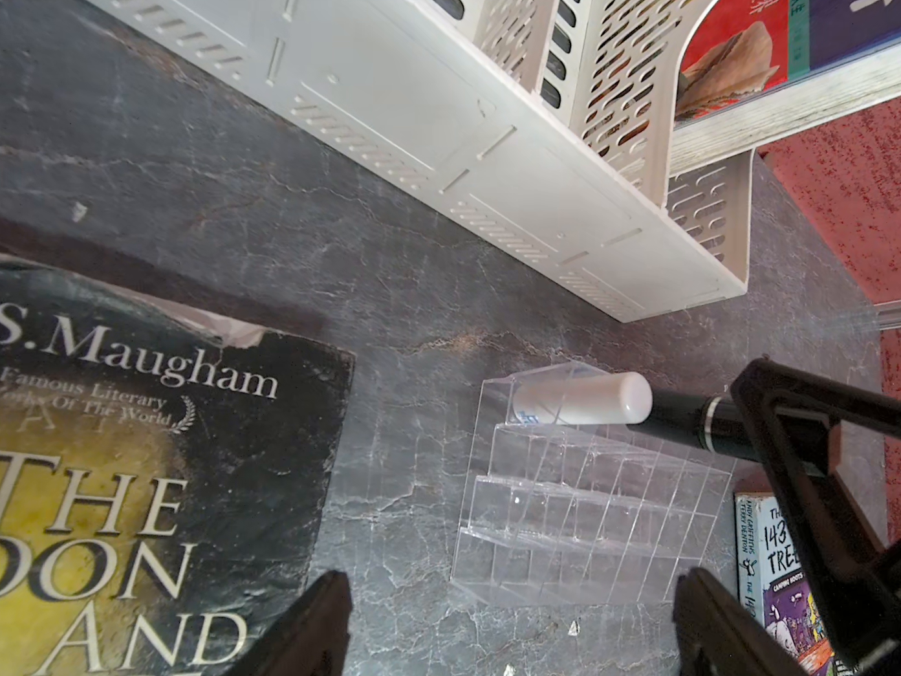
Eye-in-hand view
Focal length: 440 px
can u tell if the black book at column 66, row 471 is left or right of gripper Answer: left
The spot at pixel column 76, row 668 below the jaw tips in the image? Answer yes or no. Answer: Yes.
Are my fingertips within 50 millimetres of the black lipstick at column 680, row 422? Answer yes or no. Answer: No.
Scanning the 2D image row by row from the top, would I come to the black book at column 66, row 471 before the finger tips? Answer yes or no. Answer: Yes.
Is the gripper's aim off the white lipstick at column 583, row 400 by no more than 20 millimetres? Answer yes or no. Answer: No.
